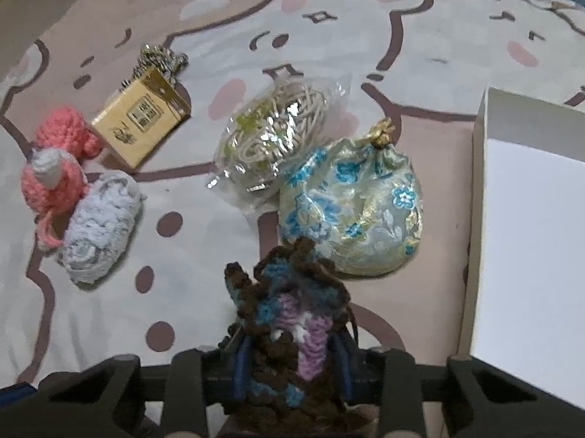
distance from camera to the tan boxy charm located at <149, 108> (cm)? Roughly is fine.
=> 28
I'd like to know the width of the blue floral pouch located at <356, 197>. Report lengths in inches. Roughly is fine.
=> 3
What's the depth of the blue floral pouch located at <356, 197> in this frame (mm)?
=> 221
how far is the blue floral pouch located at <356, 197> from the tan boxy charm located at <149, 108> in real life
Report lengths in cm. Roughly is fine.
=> 18
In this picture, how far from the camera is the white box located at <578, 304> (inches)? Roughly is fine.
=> 8
